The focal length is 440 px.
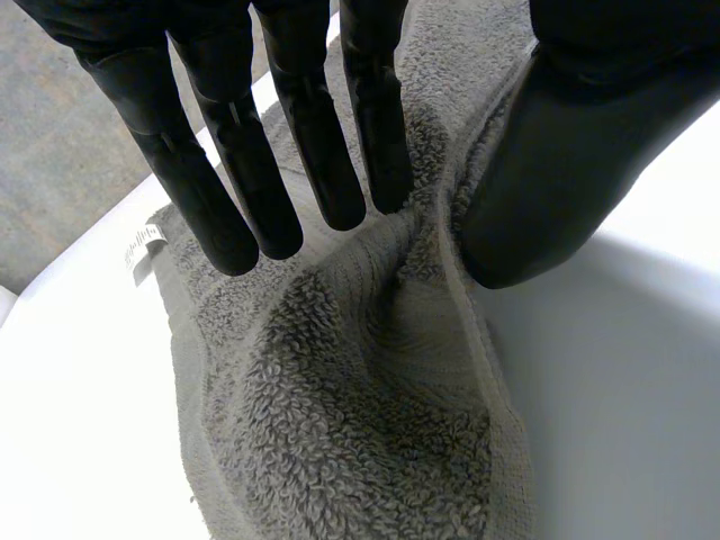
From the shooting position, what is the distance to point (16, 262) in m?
0.626

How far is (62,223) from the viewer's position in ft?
2.073

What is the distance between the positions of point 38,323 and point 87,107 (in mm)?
308

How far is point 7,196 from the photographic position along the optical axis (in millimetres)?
594

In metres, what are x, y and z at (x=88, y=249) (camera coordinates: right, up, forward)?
(-0.356, 0.032, 0.572)

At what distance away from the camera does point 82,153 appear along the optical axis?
0.611 metres

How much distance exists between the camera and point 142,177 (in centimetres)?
65.2

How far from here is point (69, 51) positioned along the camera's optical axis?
56.4 cm

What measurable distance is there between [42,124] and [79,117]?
4.5cm

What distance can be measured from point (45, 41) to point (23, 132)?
4.70 inches

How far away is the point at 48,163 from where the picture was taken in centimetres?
59.9

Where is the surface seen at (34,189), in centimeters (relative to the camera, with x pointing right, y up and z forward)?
(-45.1, 11.6, 60.4)

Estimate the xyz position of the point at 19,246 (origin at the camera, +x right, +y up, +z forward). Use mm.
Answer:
(-485, 38, 621)

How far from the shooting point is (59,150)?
59.8 centimetres

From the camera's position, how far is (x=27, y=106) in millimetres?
568
